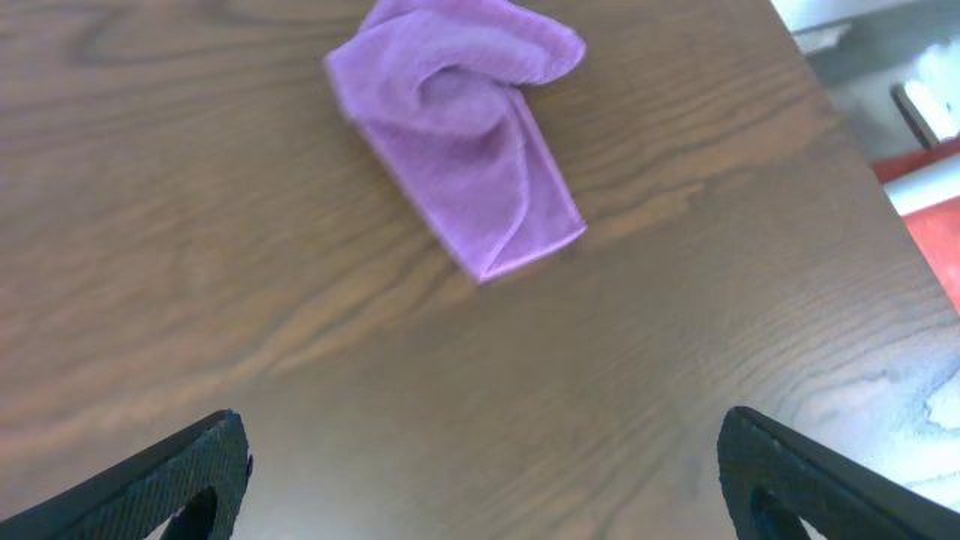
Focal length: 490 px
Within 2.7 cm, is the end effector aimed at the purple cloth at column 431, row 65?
no
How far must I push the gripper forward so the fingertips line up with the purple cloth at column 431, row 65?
26.3 cm
